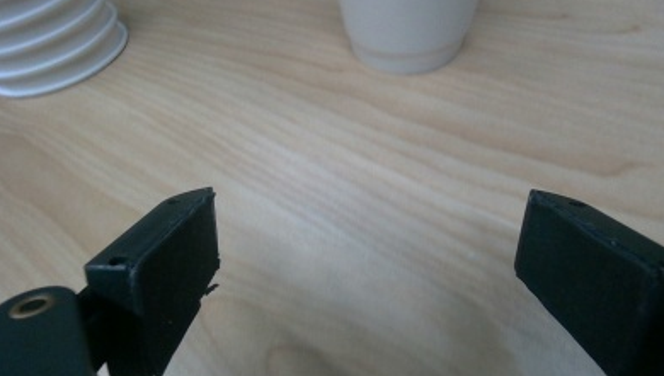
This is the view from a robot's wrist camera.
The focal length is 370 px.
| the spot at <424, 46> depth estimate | 17.5 cm |
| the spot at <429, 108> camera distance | 17.2 cm |
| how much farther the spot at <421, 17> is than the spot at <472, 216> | 2.8 cm |
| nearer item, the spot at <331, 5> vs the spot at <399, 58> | The spot at <399, 58> |
